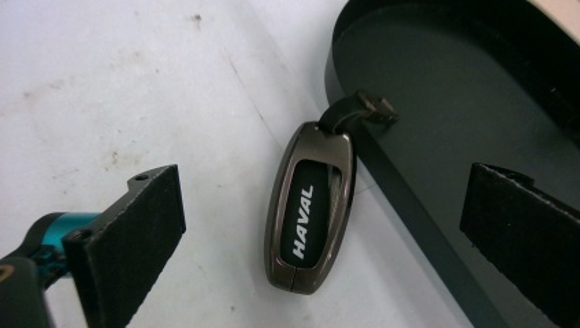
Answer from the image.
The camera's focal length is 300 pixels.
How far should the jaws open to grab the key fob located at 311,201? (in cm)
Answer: Around 4.1 centimeters across.
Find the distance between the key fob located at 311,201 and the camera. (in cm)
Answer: Somewhere near 15.5 centimeters.
